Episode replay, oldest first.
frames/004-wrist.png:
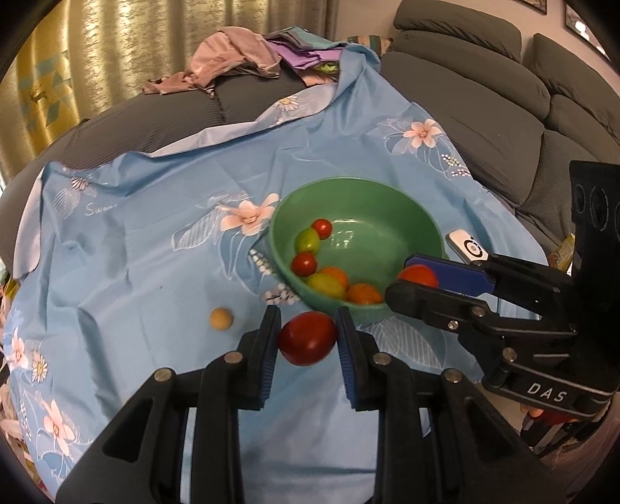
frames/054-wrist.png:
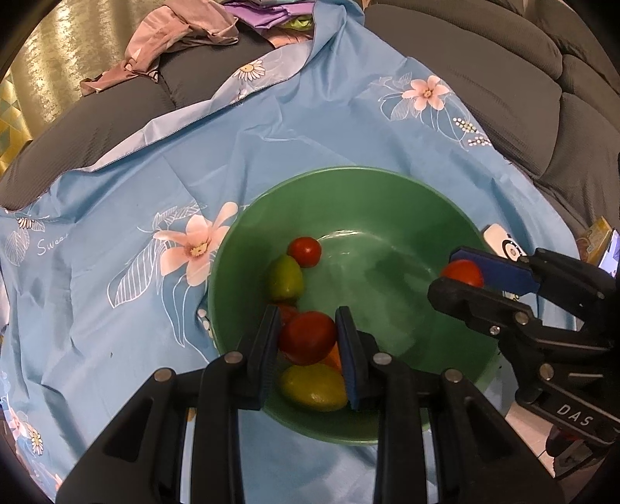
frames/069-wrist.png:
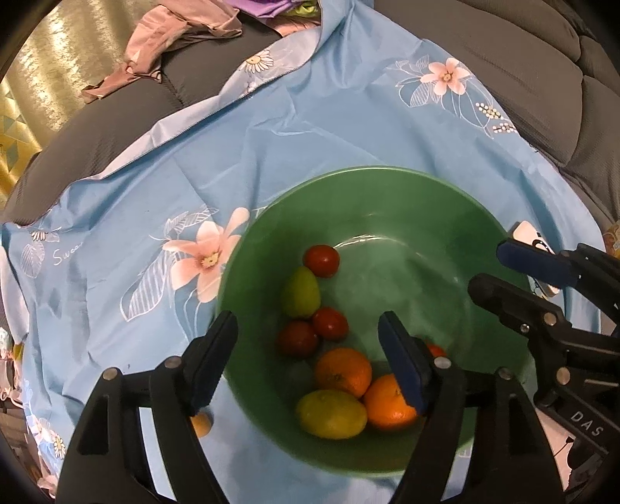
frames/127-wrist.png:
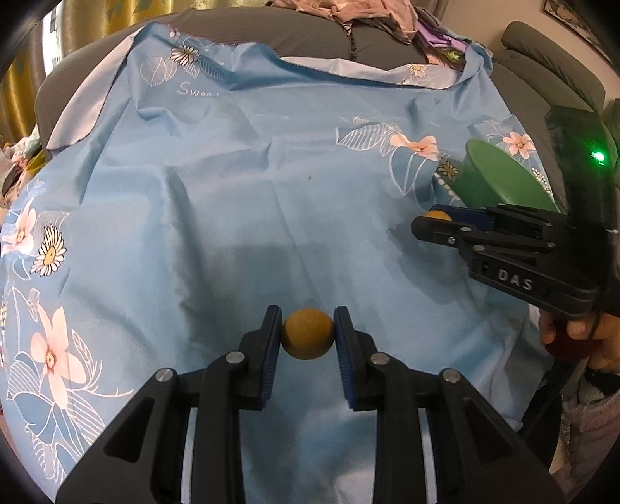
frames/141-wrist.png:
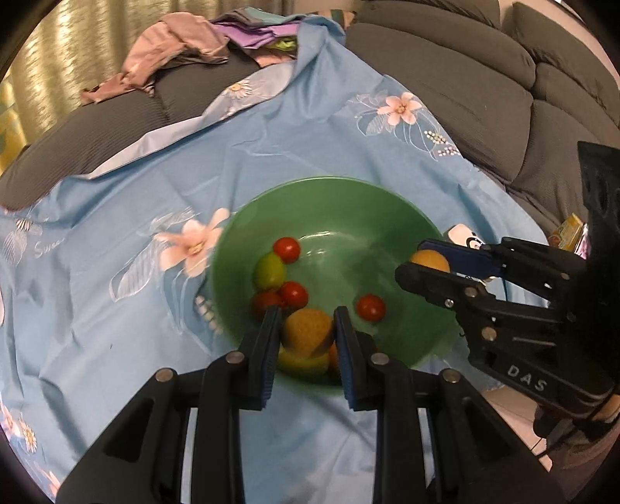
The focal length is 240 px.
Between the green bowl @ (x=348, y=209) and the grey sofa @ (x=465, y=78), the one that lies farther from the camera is the grey sofa.
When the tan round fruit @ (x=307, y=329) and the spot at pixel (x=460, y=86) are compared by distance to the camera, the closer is the tan round fruit @ (x=307, y=329).
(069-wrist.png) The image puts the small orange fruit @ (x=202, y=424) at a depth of 14.3 cm.
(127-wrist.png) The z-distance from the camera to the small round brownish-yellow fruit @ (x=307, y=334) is 10.1 cm.
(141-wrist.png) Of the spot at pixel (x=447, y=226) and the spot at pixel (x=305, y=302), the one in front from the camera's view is the spot at pixel (x=305, y=302).
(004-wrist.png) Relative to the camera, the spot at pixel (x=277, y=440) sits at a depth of 15.9 cm.
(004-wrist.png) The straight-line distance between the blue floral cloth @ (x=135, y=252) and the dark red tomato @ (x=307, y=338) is 33.7 cm.
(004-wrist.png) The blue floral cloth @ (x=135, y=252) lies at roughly 29.7 cm from the camera.
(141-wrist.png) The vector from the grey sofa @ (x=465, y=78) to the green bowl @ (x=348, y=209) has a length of 63.3 cm.
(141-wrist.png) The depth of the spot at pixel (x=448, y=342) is 14.3 cm.
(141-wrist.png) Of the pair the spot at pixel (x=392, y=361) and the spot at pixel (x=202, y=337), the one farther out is the spot at pixel (x=202, y=337).
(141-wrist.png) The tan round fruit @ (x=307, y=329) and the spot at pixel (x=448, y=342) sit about 11.4 cm from each other.
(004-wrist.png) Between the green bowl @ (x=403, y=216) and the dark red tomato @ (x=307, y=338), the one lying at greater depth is the green bowl.
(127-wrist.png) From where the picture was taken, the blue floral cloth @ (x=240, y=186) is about 21.7 cm away.
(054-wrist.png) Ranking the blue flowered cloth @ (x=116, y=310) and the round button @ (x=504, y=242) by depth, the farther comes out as the round button.
